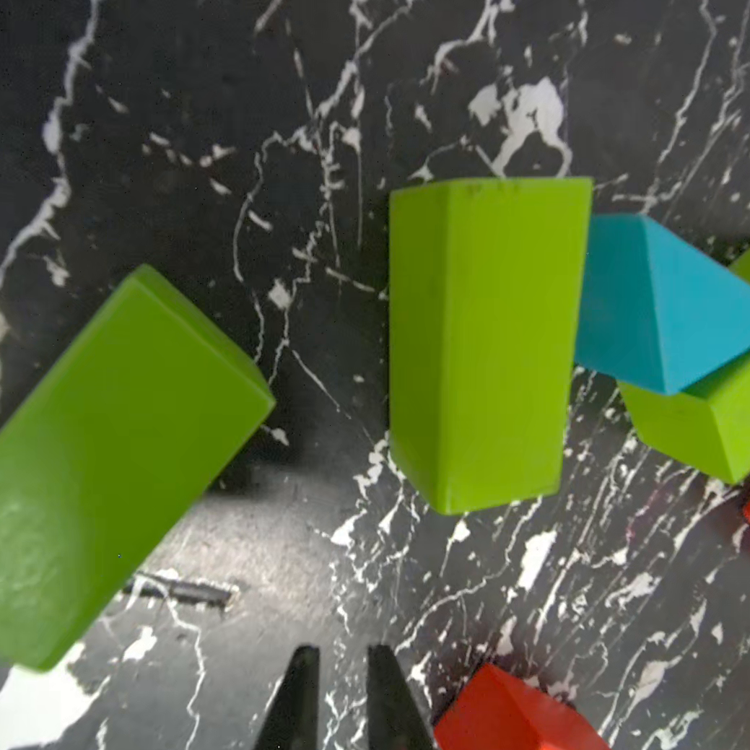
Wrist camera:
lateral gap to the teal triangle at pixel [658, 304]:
right 0.06 metres
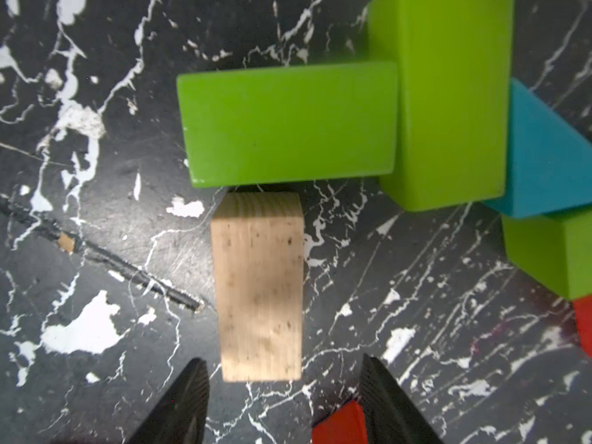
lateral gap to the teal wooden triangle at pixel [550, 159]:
right 0.08 metres
